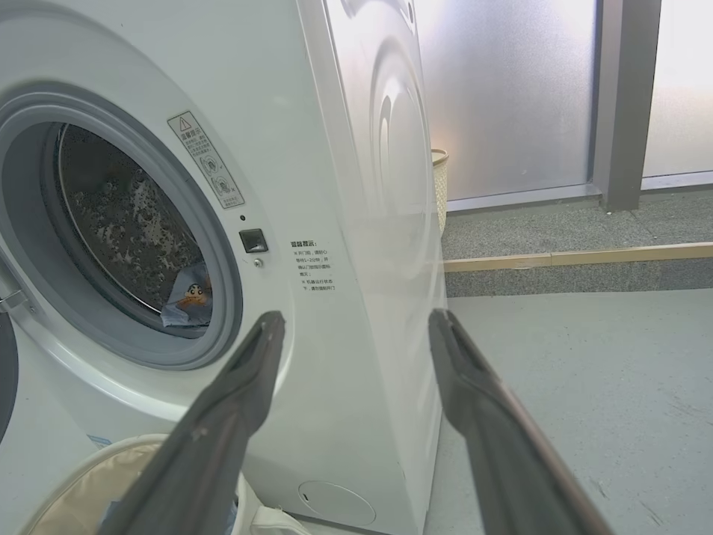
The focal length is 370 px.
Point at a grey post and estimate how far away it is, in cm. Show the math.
Pixel: (619, 98)
Edge pixels: (594, 103), (650, 106)
Size in the image = sqrt((650 - 594)^2 + (106 - 103)^2) = 56 px
Real size: about 12.9 cm
Distance from the camera = focal length * real size / size in the image = 370 * 12.9 / 56 = 85.2 cm
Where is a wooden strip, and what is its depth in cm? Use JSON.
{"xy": [627, 254], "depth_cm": 77.9}
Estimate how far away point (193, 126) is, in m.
0.281
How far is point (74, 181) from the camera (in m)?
0.480
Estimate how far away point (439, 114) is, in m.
1.061
